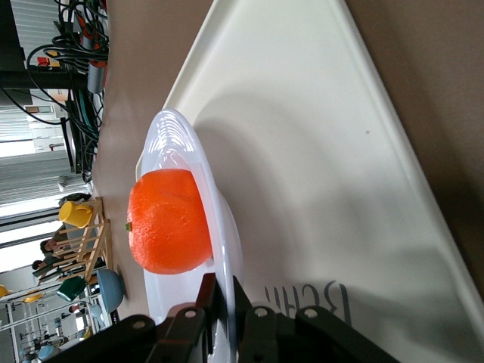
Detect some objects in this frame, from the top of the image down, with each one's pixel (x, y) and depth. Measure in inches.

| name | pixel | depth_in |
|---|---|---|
| white tray | [330, 198] | 5.7 |
| yellow mug | [79, 215] | 35.5 |
| orange fruit | [167, 225] | 7.1 |
| blue bowl | [111, 286] | 33.5 |

